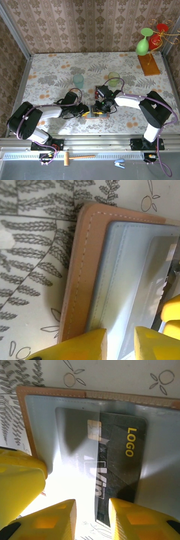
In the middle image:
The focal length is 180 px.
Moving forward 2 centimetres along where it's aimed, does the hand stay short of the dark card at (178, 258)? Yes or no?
Yes
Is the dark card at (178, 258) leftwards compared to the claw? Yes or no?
No
